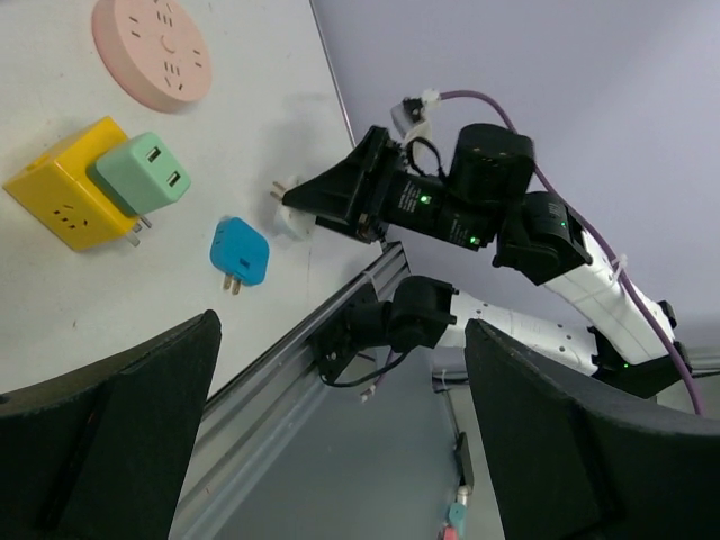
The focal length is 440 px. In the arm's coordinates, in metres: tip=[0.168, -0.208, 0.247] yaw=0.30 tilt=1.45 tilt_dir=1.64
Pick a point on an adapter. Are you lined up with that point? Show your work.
Adapter: pixel (241, 250)
Going straight down, the gripper lands: left of the picture
Error right in the picture ≈ 0.165 m
Error up in the picture ≈ 0.157 m
Picture right, in the arm's axes = (cos(yaw), sin(yaw)) = (cos(0.30), sin(0.30)) = (0.955, 0.296)
Picture up, in the arm's axes = (-sin(yaw), cos(yaw)) = (-0.296, 0.955)
Move = error right × picture right + error up × picture up = 0.165 × (0.955, 0.296) + 0.157 × (-0.296, 0.955) = (0.111, 0.199) m
New position = tip + move = (0.168, -0.208) + (0.111, 0.199) = (0.279, -0.009) m
Length of the move = √(0.111² + 0.199²) = 0.228 m
Lined up (within 0.02 m)? 0.228 ≥ 0.02, so no
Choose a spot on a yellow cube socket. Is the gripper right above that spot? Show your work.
Yellow cube socket: pixel (53, 188)
Going straight down, the gripper lands: left of the picture
Error right in the picture ≈ -0.020 m (as if seen from straight overhead; perspective puts the point's pixel right of the landing spot)
Error up in the picture ≈ 0.108 m
Picture right, in the arm's axes = (cos(yaw), sin(yaw)) = (cos(0.30), sin(0.30)) = (0.955, 0.296)
Picture up, in the arm's axes = (-sin(yaw), cos(yaw)) = (-0.296, 0.955)
Move = error right × picture right + error up × picture up = -0.020 × (0.955, 0.296) + 0.108 × (-0.296, 0.955) = (-0.051, 0.097) m
New position = tip + move = (0.168, -0.208) + (-0.051, 0.097) = (0.117, -0.111) m
Length of the move = √((-0.051)² + 0.097²) = 0.110 m
Lined up (within 0.02 m)? 0.110 ≥ 0.02, so no
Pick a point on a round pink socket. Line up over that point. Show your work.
Round pink socket: pixel (151, 45)
Going straight down, the gripper lands: left of the picture
Error right in the picture ≈ 0.014 m
Error up in the picture ≈ 0.275 m
Picture right, in the arm's axes = (cos(yaw), sin(yaw)) = (cos(0.30), sin(0.30)) = (0.955, 0.296)
Picture up, in the arm's axes = (-sin(yaw), cos(yaw)) = (-0.296, 0.955)
Move = error right × picture right + error up × picture up = 0.014 × (0.955, 0.296) + 0.275 × (-0.296, 0.955) = (-0.068, 0.267) m
New position = tip + move = (0.168, -0.208) + (-0.068, 0.267) = (0.100, 0.059) m
Length of the move = √((-0.068)² + 0.267²) = 0.276 m
Lined up before moving (within 0.02 m)? 0.276 ≥ 0.02, so no
